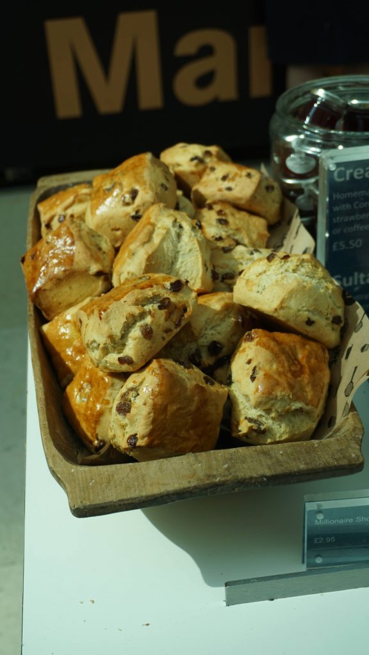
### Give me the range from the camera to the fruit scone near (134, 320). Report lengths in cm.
About 81.5 cm.

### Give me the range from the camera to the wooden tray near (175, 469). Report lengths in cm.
About 75.0 cm.

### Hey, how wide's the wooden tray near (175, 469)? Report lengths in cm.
About 24.7 cm.

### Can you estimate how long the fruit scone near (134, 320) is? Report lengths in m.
About 0.095 m.

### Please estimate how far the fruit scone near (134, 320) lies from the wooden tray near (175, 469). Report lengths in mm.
About 130 mm.

